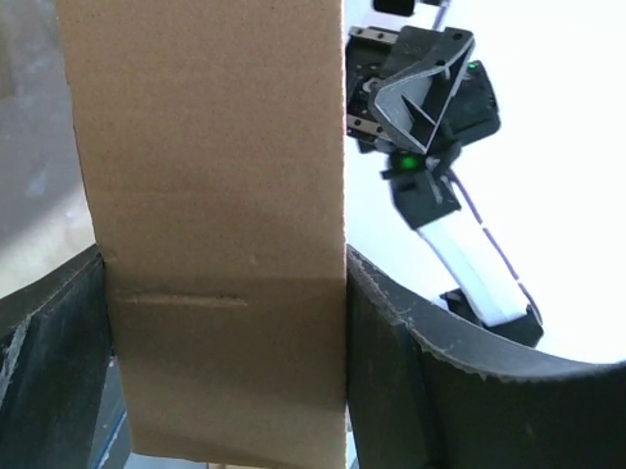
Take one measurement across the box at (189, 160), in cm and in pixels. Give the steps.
Actual size ≈ 5.9 cm
Opposite edges: (81, 163), (341, 158)
Apparent size = √((341 − 81)² + (163 − 158)²) = 260 px
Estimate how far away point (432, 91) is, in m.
0.373
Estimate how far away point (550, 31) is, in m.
0.778
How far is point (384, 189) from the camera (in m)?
0.881
